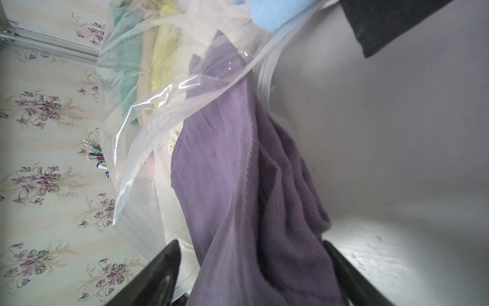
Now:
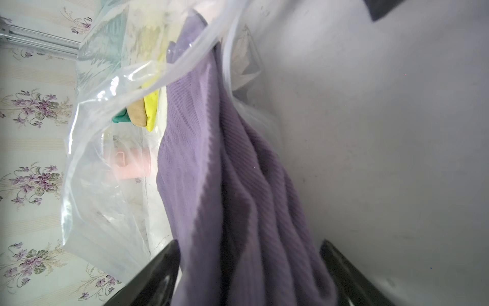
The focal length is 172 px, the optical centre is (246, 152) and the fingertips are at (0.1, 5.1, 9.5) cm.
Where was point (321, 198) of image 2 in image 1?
[327, 182]
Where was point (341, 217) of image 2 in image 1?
[343, 196]
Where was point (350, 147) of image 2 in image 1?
[350, 143]
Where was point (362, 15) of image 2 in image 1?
[358, 52]
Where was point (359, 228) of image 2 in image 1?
[357, 202]
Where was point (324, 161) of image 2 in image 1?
[330, 154]
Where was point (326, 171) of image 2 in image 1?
[331, 161]
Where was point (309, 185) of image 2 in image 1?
[318, 173]
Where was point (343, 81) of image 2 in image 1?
[344, 95]
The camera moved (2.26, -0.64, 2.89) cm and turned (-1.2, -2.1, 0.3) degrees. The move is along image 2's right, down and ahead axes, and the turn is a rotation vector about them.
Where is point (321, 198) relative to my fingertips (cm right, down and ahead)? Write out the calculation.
In image 1: (327, 182)
Lens distortion: small
Corrected for the turn = (327, 182) rotated by (1.2, 2.1, -0.3) degrees = (335, 178)
Shift in y = 178 - 198 = -20 px
Pixels from centre = 178 - 152 = 26 px
Depth = (focal length * move down - pixels from centre * move ahead) / shift = (172 * (-0.64) - 26 * 2.89) / (-20) = (-110.08 - 75.14) / (-20) = -185.22 / (-20) = 9.3 cm
Right of the camera ≈ 4.0 cm
Down from the camera ≈ 2.3 cm
Offset = (right, down, depth) - fingertips = (4.0, 2.3, 9.3) - (0.1, 5.1, 9.5) = (3.9, -2.8, -0.2) cm
Would the fingertips close on that exact spot? no
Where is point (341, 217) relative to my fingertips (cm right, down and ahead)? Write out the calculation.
In image 1: (343, 196)
Lens distortion: small
Corrected for the turn = (343, 196) rotated by (1.2, 2.1, -0.3) degrees = (351, 193)
Shift in y = 193 - 217 = -24 px
Pixels from centre = 193 - 152 = 41 px
Depth = (focal length * move down - pixels from centre * move ahead) / shift = (172 * (-0.64) - 41 * 2.89) / (-24) = (-110.08 - 118.49) / (-24) = -228.57 / (-24) = 9.5 cm
Right of the camera ≈ 5.3 cm
Down from the camera ≈ 3.4 cm
Offset = (right, down, depth) - fingertips = (5.3, 3.4, 9.5) - (0.1, 5.1, 9.5) = (5.2, -1.7, 0.0) cm
Would the fingertips close on that exact spot? no
